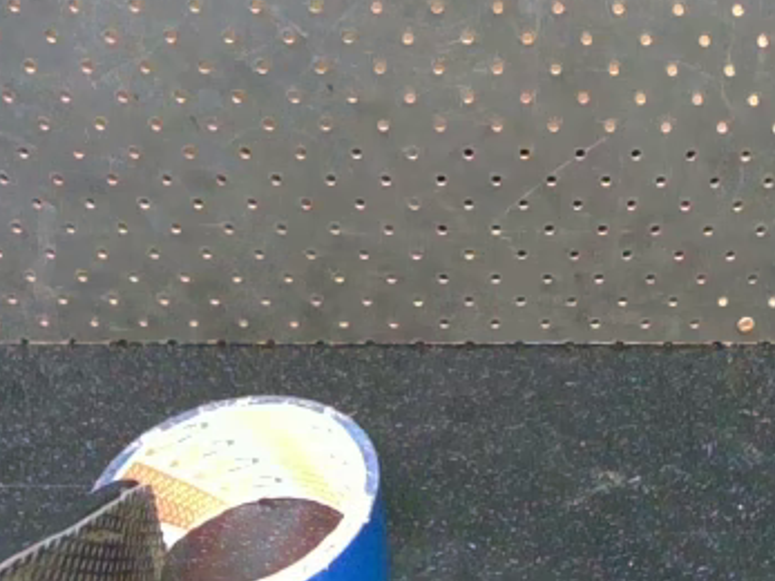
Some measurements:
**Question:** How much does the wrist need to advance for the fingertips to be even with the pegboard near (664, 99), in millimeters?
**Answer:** 251 mm

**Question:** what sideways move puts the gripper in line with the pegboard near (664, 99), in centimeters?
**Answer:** right 6.9 cm

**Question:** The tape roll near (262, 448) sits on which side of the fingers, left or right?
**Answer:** left

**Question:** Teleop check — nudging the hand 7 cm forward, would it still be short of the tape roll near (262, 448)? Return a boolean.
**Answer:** true

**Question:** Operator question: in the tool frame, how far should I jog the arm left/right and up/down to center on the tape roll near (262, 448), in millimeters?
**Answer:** left 93 mm, then down 119 mm

